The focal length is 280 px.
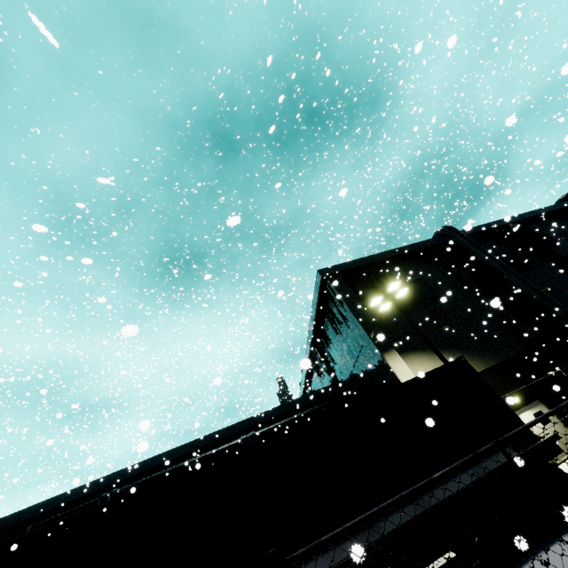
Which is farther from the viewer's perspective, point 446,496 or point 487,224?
point 487,224

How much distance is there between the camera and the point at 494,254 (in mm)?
25062

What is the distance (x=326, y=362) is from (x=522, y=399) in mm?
15129

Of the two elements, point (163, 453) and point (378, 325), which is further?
point (163, 453)

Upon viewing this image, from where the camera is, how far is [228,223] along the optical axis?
10.0 ft

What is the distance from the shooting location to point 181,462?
21219 millimetres

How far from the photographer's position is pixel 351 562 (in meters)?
5.65

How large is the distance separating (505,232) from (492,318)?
12.0m

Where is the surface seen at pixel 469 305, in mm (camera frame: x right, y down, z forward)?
(13642, 1603, 20938)

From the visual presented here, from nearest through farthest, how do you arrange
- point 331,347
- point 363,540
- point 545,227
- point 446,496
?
1. point 363,540
2. point 446,496
3. point 331,347
4. point 545,227

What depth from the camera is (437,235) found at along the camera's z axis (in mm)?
25500

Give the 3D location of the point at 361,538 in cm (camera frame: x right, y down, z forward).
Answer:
(163, 535, 597)

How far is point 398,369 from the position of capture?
55.1ft

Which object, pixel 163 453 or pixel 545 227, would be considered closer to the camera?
pixel 163 453

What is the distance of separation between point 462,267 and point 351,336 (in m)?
10.8

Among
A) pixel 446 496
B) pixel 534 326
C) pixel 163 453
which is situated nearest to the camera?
pixel 446 496

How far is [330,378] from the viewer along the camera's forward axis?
27.3m

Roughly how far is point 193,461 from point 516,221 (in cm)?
3508

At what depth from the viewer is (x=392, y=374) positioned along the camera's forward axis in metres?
17.0

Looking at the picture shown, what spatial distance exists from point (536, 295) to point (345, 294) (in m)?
12.7

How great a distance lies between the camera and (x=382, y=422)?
766 centimetres

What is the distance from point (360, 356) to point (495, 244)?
17031 mm

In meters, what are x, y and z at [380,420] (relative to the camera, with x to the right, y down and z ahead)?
(2.62, 3.70, 7.72)
